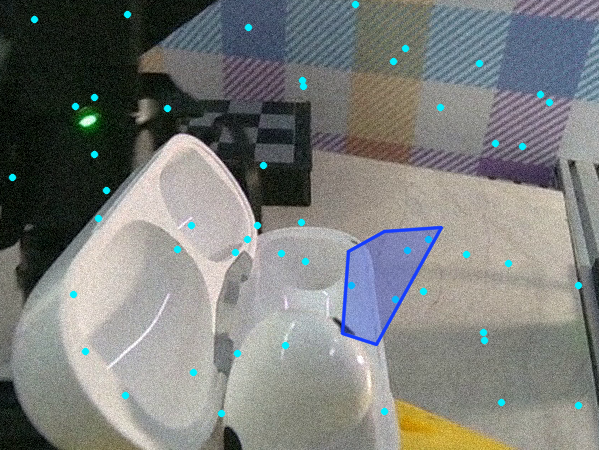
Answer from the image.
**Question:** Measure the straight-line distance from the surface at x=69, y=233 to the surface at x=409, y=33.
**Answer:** ~558 mm

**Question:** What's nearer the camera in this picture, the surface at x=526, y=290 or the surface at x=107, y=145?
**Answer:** The surface at x=107, y=145

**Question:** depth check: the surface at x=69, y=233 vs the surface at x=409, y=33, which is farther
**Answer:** The surface at x=409, y=33

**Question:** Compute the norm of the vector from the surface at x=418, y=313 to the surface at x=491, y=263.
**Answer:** ~102 mm

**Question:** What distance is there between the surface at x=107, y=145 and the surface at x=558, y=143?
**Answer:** ~624 mm

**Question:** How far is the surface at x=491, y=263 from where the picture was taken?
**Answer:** ~504 mm

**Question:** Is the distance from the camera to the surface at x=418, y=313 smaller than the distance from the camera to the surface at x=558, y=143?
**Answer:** Yes

